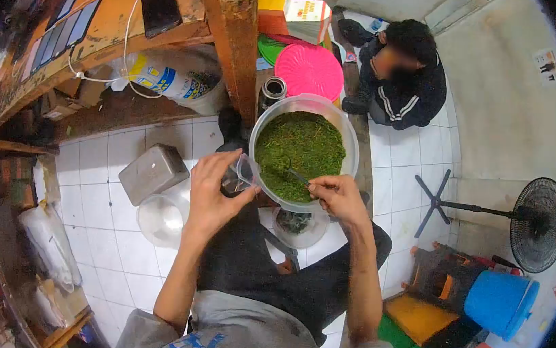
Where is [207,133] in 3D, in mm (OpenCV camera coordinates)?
(-375, -214, 1056)

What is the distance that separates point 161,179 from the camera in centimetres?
82.9

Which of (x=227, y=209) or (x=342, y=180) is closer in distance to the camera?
(x=227, y=209)

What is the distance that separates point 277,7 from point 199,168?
555 mm

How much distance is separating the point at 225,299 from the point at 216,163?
306 millimetres

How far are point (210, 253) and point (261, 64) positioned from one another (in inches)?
24.92

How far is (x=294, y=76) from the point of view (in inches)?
25.41

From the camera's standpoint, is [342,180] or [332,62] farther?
[332,62]

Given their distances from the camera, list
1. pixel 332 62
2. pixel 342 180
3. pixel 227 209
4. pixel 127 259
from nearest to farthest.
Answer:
1. pixel 227 209
2. pixel 342 180
3. pixel 332 62
4. pixel 127 259

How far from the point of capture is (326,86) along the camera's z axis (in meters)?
0.677

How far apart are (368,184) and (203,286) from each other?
1105 millimetres

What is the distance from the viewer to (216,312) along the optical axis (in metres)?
0.378

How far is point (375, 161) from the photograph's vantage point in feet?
3.986

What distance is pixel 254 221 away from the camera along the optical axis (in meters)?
0.519

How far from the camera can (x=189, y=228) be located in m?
0.309

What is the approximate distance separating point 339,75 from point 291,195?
500 mm

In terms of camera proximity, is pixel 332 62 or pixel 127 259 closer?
pixel 332 62

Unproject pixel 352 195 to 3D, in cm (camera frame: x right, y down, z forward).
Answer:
(13.5, 3.8, 36.4)

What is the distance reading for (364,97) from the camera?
1120mm

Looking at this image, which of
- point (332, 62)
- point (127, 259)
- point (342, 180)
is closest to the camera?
point (342, 180)

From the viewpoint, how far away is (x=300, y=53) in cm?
63.4

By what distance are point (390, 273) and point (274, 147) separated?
45.66 inches

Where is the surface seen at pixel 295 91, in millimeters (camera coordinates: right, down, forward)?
(60, -273, 656)
